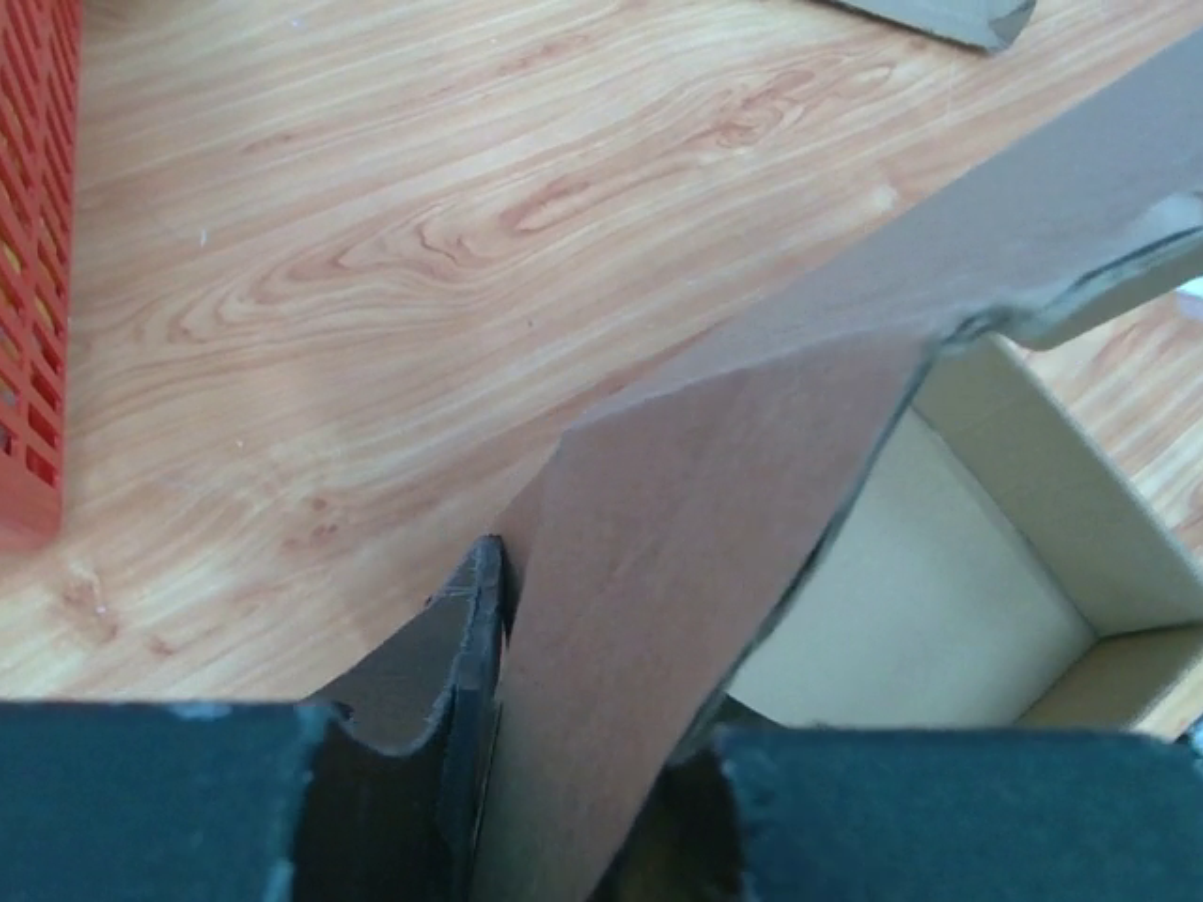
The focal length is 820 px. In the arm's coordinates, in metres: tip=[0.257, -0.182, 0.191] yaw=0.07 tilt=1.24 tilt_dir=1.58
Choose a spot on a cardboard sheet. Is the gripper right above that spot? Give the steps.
Cardboard sheet: pixel (732, 517)
Spot straight below the gripper: (444, 657)
Gap right in the picture ~ 0.006 m
Gap up in the picture ~ -0.013 m (measured parallel to the ground, though from here the point appears above the landing spot)
Picture right, in the arm's axes = (cos(yaw), sin(yaw)) = (cos(0.07), sin(0.07)) = (0.998, 0.070)
Picture up, in the arm's axes = (-sin(yaw), cos(yaw)) = (-0.070, 0.998)
Move = gap right * picture right + gap up * picture up = 0.006 * (0.998, 0.070) + (-0.013) * (-0.070, 0.998) = (0.007, -0.013) m
Goal = tip + move = (0.257, -0.182) + (0.007, -0.013) = (0.264, -0.195) m
Length of the move = sqrt(0.007**2 + (-0.013)**2) = 0.015 m
Lined up (within 0.02 m)? 0.015 < 0.02, so yes
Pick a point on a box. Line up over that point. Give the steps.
Box: pixel (1002, 606)
Spot straight below the gripper: (444, 657)
Gap right in the picture ~ 0.245 m
Gap up in the picture ~ 0.027 m
Picture right, in the arm's axes = (cos(yaw), sin(yaw)) = (cos(0.07), sin(0.07)) = (0.998, 0.070)
Picture up, in the arm's axes = (-sin(yaw), cos(yaw)) = (-0.070, 0.998)
Move = gap right * picture right + gap up * picture up = 0.245 * (0.998, 0.070) + 0.027 * (-0.070, 0.998) = (0.243, 0.044) m
Goal = tip + move = (0.257, -0.182) + (0.243, 0.044) = (0.500, -0.138) m
Length of the move = sqrt(0.243**2 + 0.044**2) = 0.247 m
Lined up before moving (within 0.02 m)? 0.247 >= 0.02, so no
